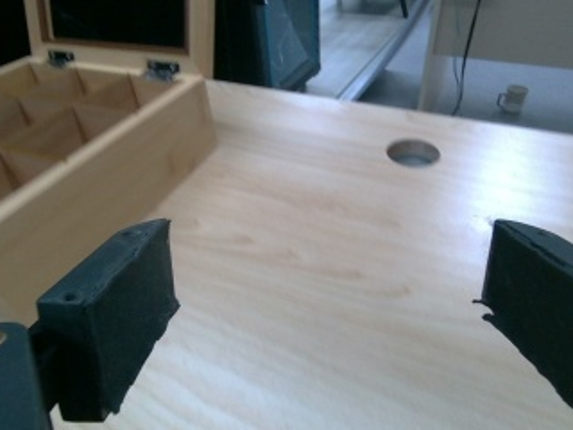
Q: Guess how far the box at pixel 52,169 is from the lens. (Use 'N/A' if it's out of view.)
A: 0.8 ft
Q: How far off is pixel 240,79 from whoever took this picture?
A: 5.1 ft
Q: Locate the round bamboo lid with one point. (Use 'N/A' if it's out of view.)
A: N/A
